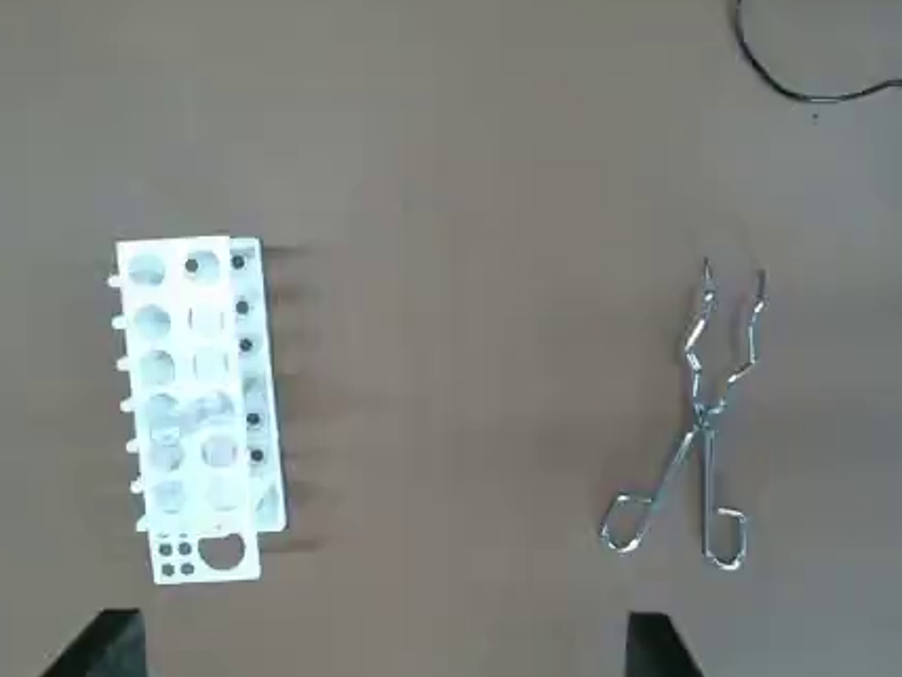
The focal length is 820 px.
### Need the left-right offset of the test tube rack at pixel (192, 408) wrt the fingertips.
15.1 cm left

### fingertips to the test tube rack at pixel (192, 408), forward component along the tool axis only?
~35.7 cm

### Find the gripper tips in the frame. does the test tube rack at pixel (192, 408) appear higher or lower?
higher

